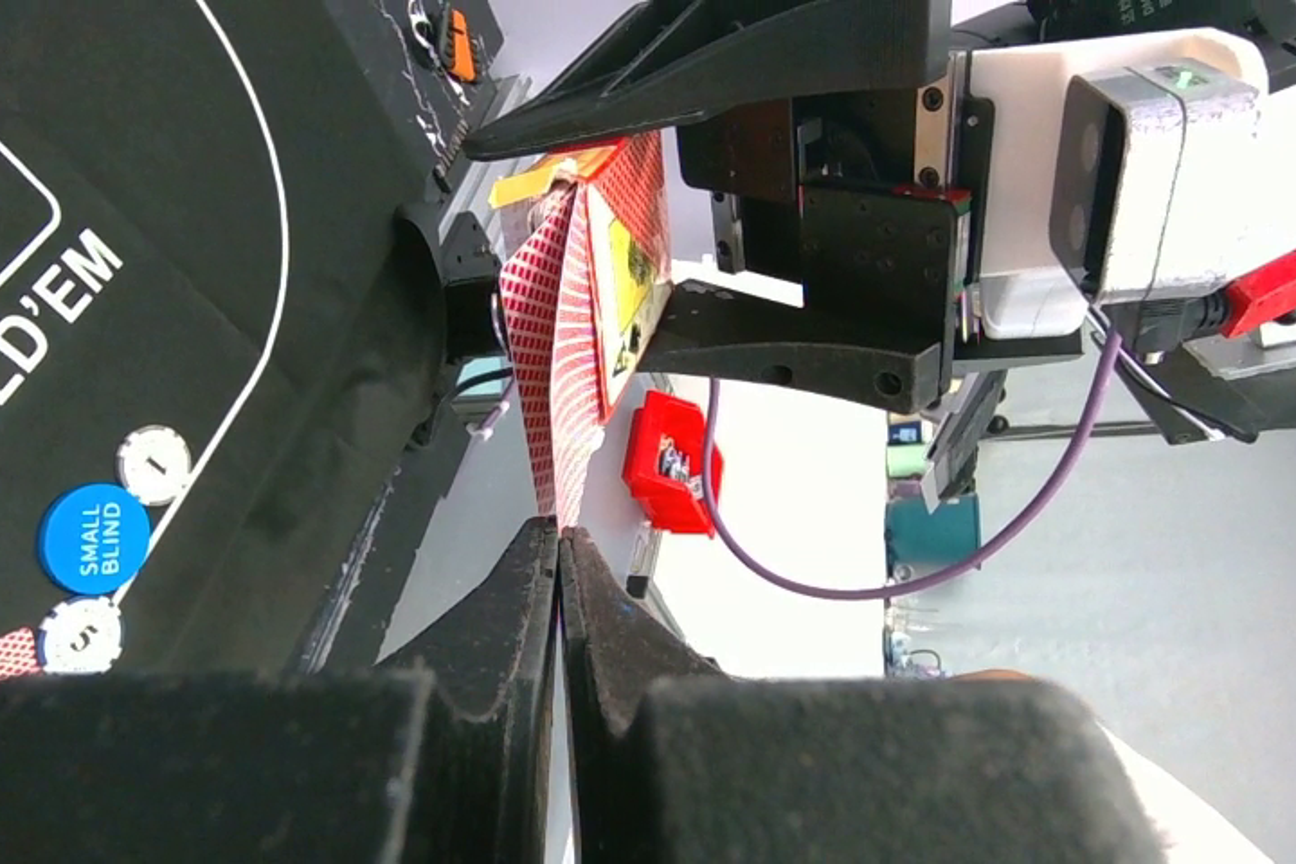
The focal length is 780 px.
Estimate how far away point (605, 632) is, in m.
0.089
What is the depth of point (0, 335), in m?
0.322
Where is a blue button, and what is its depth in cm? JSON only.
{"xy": [96, 526], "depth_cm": 35.2}
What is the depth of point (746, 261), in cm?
27.9
